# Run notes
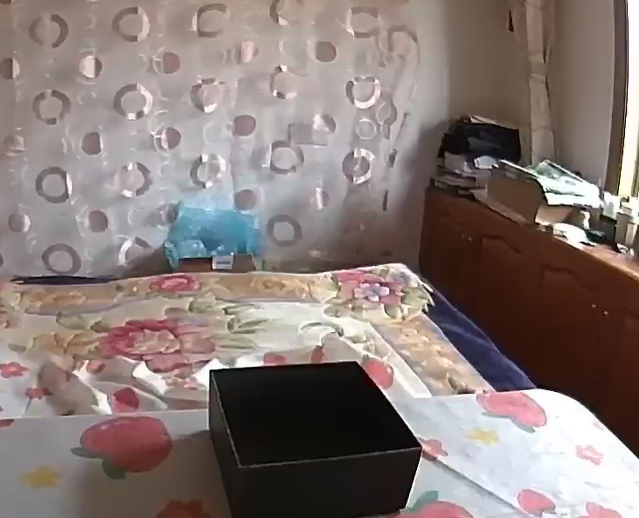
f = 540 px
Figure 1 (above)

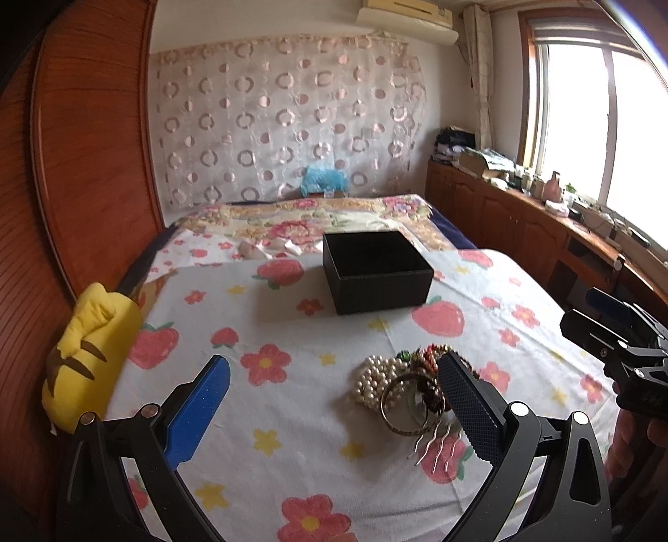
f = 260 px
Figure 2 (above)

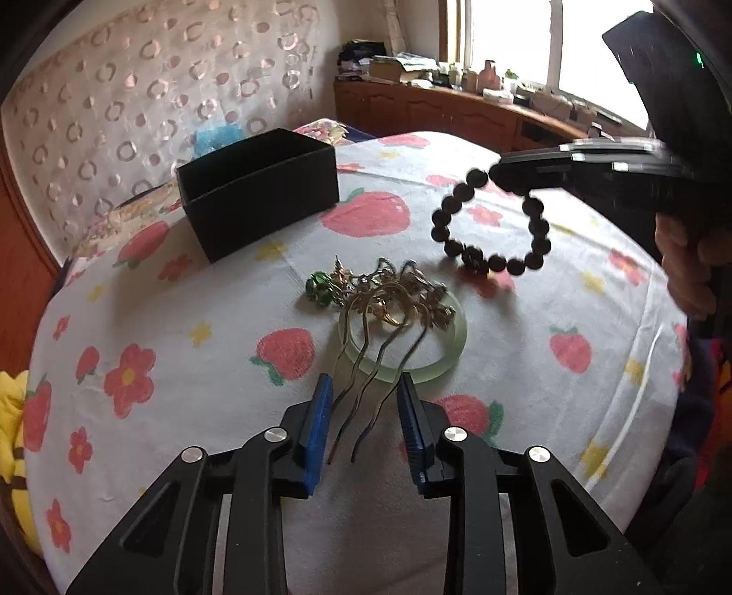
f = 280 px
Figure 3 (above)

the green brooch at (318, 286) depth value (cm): 17
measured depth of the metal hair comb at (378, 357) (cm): 15
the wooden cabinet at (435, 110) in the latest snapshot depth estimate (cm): 123
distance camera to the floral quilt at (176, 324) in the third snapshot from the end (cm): 127
